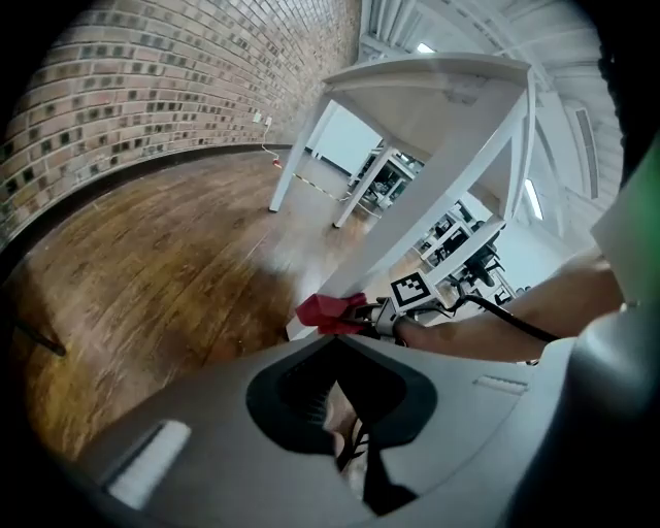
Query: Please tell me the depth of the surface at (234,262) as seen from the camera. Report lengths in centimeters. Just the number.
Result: 53.6
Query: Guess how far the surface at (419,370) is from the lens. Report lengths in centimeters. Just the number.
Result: 5.6
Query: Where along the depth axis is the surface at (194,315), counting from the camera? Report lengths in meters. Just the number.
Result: 0.346
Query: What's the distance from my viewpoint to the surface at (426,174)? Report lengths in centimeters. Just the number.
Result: 17.2
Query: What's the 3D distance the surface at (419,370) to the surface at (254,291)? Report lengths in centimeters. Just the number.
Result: 55.9
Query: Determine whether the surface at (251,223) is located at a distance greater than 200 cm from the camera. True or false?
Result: false
